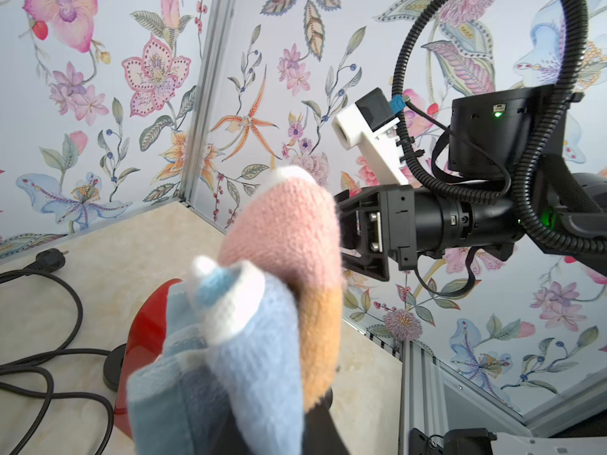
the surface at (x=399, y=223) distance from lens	21.0 cm
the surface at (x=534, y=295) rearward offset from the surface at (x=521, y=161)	34.5 cm
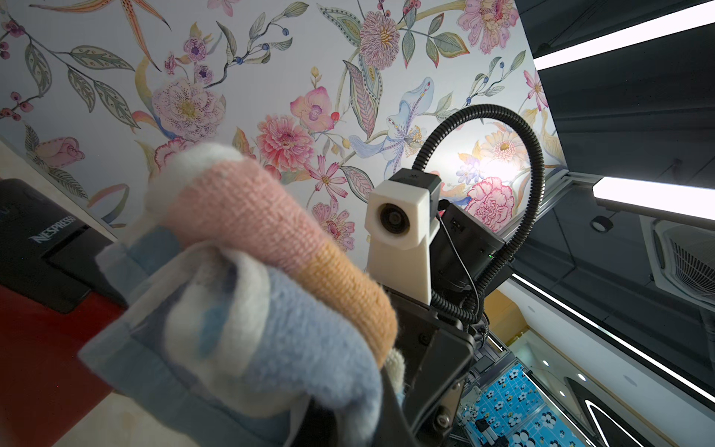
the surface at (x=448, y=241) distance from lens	21.5 cm
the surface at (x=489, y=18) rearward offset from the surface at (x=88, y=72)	13.4 cm
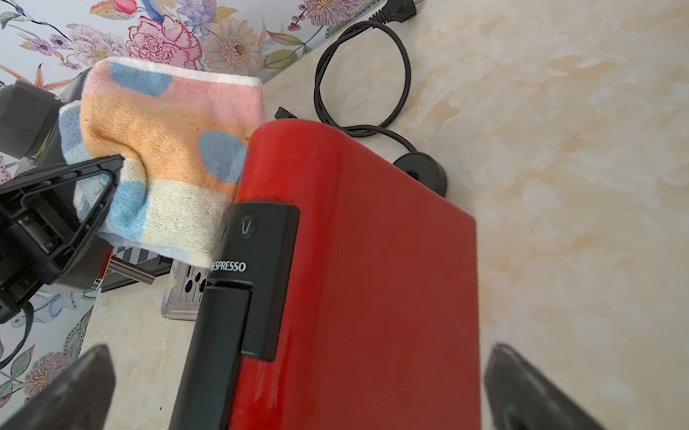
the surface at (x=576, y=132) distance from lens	32.0 cm
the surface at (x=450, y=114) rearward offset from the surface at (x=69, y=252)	15.9 cm
